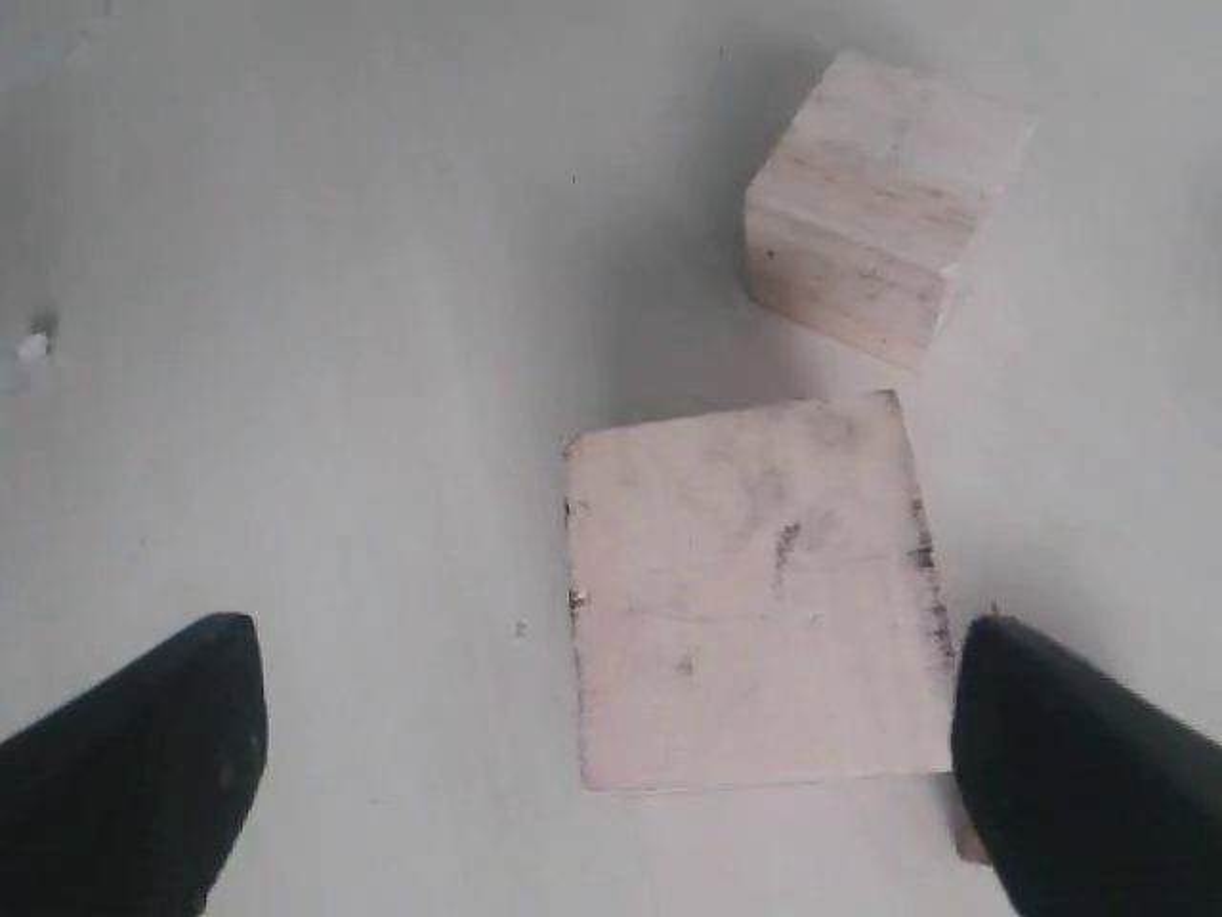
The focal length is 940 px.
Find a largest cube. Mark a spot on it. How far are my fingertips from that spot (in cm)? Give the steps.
Where the fingertips would meet: at (604, 671), depth ≈ 12.0 cm
Largest cube: at (760, 631), depth ≈ 18.9 cm
Ahead = object depth − fingertip depth = 18.9 − 12.0 = 6.9 cm
Right of the fingertips ≈ 3.1 cm
Down from the fingertips ≈ 1.0 cm
Distance = √(ahead² + right² + down²) = √(6.9² + 3.1² + 1.0²) = 7.6 cm
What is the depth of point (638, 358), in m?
0.322
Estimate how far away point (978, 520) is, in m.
0.276
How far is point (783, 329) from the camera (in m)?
0.314
